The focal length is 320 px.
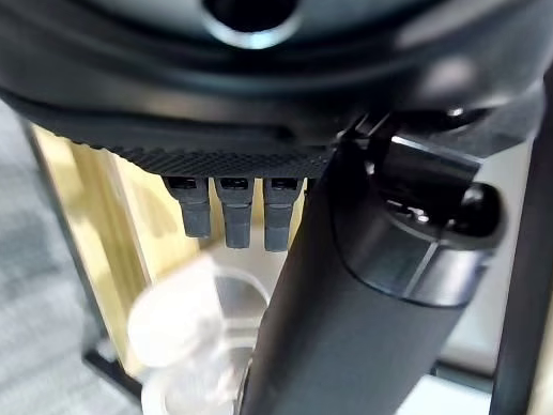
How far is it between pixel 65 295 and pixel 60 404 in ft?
0.674

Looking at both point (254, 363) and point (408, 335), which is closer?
point (408, 335)

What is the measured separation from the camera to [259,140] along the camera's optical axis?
0.209ft

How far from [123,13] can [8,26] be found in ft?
0.055

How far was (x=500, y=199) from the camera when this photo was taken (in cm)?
6.2

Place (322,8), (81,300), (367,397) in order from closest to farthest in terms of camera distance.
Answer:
(322,8) < (367,397) < (81,300)

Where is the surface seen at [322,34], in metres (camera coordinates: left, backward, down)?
(-0.007, -0.050, -0.025)

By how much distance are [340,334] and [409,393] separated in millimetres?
25

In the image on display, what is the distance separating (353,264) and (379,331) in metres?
0.015

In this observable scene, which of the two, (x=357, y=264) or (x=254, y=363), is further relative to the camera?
(x=254, y=363)

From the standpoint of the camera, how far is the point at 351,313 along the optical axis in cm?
6.1

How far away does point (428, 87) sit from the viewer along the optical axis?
0.054 metres

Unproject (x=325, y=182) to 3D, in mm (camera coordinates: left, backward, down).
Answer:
(-10, -64, -5)

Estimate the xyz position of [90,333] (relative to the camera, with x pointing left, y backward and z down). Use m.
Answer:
(0.365, -0.609, 0.246)

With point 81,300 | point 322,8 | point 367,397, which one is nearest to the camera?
point 322,8

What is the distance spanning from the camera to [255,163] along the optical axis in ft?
0.255

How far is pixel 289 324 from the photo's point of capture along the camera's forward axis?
7.0 centimetres

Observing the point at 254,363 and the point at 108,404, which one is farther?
the point at 108,404

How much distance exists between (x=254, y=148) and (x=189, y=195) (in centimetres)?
6.8

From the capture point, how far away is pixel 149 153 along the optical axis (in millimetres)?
75

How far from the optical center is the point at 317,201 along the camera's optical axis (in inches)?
2.53

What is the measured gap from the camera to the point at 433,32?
50 mm

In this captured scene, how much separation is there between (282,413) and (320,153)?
0.204 ft
